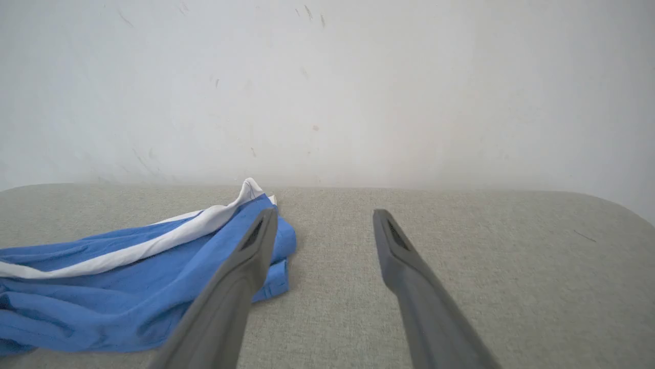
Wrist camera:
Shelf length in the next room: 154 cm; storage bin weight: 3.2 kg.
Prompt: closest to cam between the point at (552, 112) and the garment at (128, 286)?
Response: The garment at (128, 286) is in front.

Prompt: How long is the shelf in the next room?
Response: 154 cm

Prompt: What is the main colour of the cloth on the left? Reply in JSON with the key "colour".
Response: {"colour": "blue"}

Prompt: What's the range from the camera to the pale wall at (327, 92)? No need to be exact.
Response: 38 cm from the camera.

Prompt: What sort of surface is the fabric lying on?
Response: A flat, greyish-beige surface with a woven look

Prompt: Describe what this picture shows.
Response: A folded piece of fabric with a pale stripe lies to the left of two gripper fingers, with a plain wall behind.

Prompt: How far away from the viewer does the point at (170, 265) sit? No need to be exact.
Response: Estimated at 24 cm.

